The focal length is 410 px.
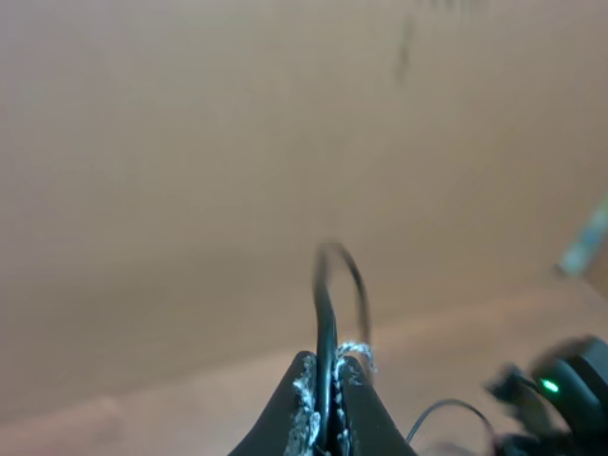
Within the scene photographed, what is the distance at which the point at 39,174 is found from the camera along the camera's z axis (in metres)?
0.464

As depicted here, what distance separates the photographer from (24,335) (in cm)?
58.3

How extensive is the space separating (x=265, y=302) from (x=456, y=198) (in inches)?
15.22

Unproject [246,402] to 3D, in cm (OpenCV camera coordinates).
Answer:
(-9.7, 29.8, 71.0)

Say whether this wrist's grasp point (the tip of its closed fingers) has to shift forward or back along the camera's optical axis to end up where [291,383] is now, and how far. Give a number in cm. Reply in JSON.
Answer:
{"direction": "back", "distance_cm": 1.9}

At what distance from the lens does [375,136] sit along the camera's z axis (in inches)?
22.97

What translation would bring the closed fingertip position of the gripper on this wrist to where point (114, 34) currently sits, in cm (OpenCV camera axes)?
(-18.8, -22.0, 31.2)

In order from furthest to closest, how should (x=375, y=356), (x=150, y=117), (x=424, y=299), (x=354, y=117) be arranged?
(x=424, y=299) > (x=375, y=356) > (x=354, y=117) > (x=150, y=117)

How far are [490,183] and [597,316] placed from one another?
524 mm

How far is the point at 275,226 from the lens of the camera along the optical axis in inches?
24.44

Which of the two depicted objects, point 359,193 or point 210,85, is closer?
point 210,85

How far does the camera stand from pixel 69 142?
454mm

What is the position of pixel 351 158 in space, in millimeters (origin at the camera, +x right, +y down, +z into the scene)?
(70, -100, 593)

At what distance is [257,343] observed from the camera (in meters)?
0.771

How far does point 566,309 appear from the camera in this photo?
960 millimetres

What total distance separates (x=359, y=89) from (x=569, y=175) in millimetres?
557

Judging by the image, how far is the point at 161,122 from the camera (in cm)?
47.3

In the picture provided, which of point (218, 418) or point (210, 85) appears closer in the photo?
point (210, 85)

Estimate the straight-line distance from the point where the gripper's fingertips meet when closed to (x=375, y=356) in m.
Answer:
0.756

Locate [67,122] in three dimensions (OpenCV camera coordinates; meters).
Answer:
(-0.243, -0.109, 0.441)

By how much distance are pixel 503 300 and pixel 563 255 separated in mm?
216

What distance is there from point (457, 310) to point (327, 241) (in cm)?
43.6

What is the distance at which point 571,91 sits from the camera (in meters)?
0.663

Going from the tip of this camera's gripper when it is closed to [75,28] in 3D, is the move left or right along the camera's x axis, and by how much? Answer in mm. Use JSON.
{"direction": "left", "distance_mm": 218}

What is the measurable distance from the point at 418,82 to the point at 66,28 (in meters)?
0.409

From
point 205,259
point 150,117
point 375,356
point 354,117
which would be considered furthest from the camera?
point 375,356

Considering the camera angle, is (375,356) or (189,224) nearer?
(189,224)
